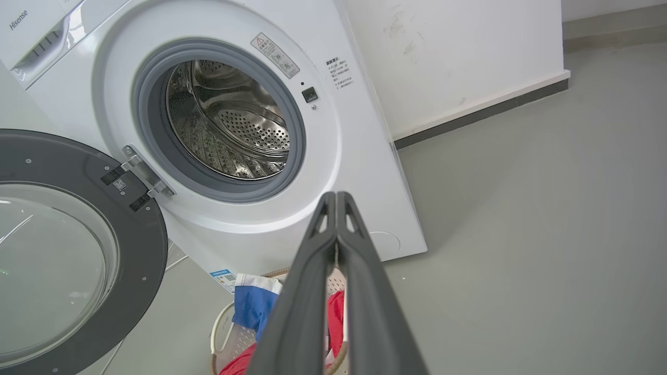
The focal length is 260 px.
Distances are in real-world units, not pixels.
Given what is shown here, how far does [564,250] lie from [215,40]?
782 millimetres

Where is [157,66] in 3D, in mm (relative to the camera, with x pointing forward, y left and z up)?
(440, 301, 206)

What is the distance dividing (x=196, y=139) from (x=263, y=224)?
385mm

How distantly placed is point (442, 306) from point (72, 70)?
0.85 m

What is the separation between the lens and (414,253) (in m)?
0.64

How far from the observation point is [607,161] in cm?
63.0

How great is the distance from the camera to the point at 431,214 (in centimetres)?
76.6

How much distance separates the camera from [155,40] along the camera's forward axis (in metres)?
0.41

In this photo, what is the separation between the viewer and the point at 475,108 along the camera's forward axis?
99.2 centimetres

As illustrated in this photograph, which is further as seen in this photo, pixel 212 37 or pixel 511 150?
pixel 511 150

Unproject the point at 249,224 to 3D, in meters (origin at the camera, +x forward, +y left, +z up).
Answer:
(0.643, 0.203, -0.099)

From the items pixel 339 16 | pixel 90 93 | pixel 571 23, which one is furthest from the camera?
pixel 571 23

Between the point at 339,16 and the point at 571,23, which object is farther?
the point at 571,23

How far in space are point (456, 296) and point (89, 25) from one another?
2.781 feet

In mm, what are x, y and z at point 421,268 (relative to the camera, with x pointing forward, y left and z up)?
(643, -227, -209)

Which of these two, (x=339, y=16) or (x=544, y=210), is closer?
(x=339, y=16)

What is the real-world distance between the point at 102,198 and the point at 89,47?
27.4cm

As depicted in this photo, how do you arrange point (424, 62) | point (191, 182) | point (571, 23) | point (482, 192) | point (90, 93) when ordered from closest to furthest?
point (90, 93) → point (191, 182) → point (482, 192) → point (424, 62) → point (571, 23)

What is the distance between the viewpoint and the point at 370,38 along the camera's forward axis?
2.954ft

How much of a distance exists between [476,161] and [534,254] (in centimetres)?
38.7

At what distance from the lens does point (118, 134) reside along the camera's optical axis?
52.9 cm

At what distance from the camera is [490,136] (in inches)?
36.46

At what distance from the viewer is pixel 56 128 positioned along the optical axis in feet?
1.66
